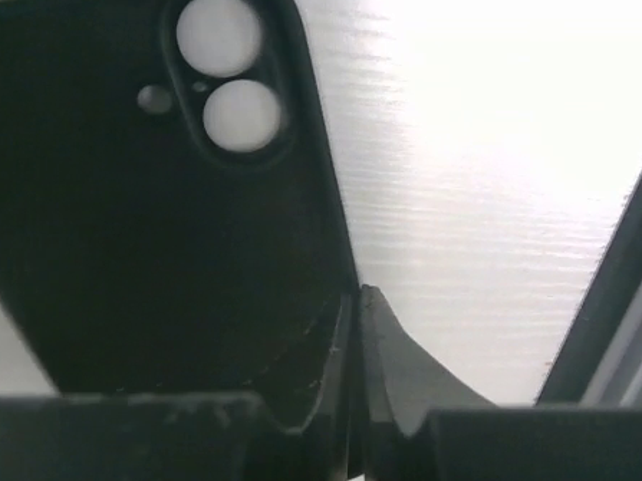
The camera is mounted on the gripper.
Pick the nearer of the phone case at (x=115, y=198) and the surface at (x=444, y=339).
Pretty sure it's the phone case at (x=115, y=198).
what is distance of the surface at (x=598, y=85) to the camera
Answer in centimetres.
Approximately 13.2 centimetres.
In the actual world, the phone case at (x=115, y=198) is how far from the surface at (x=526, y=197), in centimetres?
Looks like 10.1 centimetres.
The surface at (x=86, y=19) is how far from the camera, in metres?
Depth: 0.109 metres.
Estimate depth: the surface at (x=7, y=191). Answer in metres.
Approximately 0.124 metres.
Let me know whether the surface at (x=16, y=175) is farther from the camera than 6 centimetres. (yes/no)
yes
